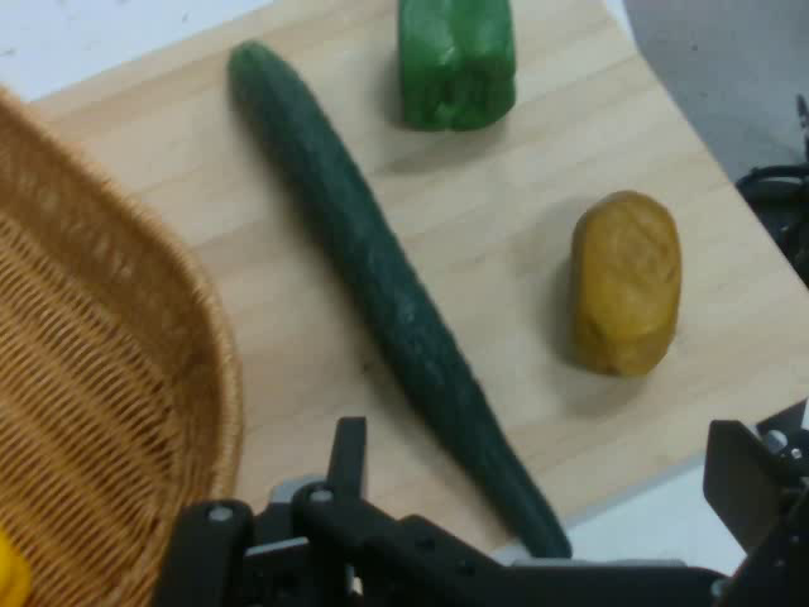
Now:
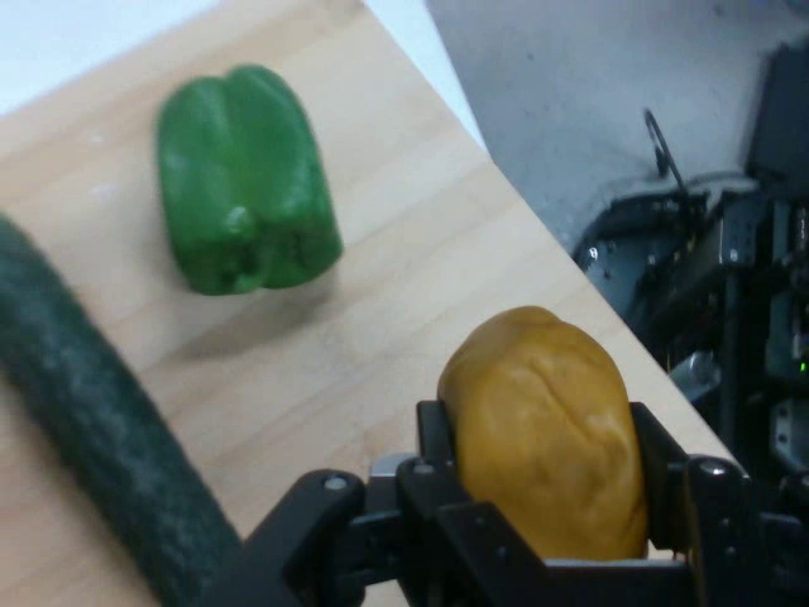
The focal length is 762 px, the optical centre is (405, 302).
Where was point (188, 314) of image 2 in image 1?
[396, 142]
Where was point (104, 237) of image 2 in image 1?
[343, 84]
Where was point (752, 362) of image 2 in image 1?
out of view
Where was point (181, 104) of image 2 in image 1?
out of view
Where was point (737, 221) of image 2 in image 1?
out of view
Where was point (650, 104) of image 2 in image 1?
[806, 99]
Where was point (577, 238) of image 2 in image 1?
hidden
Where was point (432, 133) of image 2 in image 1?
[594, 31]
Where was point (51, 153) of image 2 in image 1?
[312, 25]
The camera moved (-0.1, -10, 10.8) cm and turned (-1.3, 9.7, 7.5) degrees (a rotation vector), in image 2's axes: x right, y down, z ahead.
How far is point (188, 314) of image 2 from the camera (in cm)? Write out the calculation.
In image 1: (396, 142)
Lens distortion: small
Corrected for the turn = (396, 142) rotated by (1.3, -9.7, -7.5) degrees = (243, 132)
Disparity in y = 132 - 314 = -182 px
Pixels from centre = 132 - 302 = -170 px
Depth = (focal length * move down - pixels from centre * move ahead) / disparity = (762 * (-10) - (-170) * 10.8) / (-182) = (-7620 - (-1836)) / (-182) = -5784 / (-182) = 31.8 cm
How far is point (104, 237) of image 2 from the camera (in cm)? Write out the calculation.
In image 1: (343, 84)
Lens distortion: small
Corrected for the turn = (343, 84) rotated by (1.3, -9.7, -7.5) degrees = (179, 77)
Disparity in y = 77 - 237 = -160 px
Pixels from centre = 77 - 302 = -225 px
Depth = (focal length * move down - pixels from centre * move ahead) / disparity = (762 * (-10) - (-225) * 10.8) / (-160) = (-7620 - (-2430)) / (-160) = -5190 / (-160) = 32.4 cm
